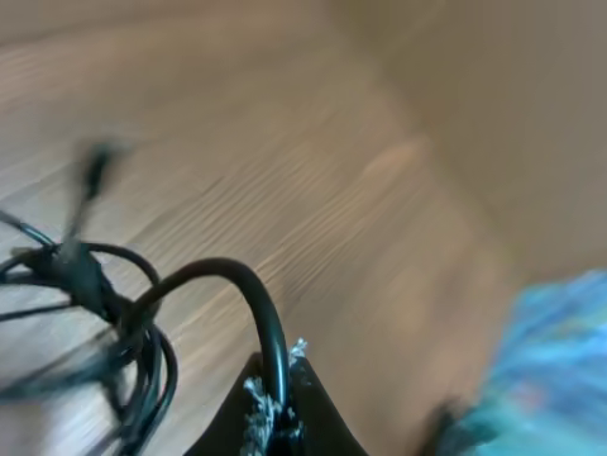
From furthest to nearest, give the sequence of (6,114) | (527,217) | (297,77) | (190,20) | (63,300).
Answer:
1. (527,217)
2. (297,77)
3. (190,20)
4. (6,114)
5. (63,300)

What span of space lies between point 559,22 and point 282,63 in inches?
18.09

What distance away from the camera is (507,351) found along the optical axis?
1088 mm

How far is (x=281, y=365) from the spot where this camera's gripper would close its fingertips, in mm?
15

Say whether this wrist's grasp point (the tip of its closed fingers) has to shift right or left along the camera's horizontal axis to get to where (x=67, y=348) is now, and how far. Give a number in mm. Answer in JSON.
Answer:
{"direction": "left", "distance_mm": 224}

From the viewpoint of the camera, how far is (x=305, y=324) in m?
0.562

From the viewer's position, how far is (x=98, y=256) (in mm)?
432

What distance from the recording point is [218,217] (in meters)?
0.537

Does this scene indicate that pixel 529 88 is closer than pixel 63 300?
No

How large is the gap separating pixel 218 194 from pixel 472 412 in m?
0.552

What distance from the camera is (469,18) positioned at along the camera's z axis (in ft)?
2.466

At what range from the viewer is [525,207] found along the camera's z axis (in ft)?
2.825

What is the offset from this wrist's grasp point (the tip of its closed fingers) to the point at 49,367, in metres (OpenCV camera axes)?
(-0.233, 0.098, 0.278)

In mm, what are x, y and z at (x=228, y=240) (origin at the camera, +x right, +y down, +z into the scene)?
(-99, 16, 535)

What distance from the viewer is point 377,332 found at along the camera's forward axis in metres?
0.637

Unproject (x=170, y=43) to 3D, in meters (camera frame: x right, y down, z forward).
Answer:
(-0.195, -0.268, 0.588)

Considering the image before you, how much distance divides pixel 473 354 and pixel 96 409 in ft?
2.079

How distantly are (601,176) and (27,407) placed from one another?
0.920 m

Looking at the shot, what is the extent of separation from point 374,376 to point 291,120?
1.382 ft

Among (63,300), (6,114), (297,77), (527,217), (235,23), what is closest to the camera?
(63,300)

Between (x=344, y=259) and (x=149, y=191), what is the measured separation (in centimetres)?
30.9

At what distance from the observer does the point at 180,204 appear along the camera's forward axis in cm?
51.1

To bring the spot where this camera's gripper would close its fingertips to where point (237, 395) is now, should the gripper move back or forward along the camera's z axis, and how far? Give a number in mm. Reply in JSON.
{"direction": "back", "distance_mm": 25}

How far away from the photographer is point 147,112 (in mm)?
528

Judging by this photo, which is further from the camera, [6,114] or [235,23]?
[235,23]

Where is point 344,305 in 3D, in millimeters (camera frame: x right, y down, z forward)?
(60, 116, 614)

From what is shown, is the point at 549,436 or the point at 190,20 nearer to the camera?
the point at 190,20
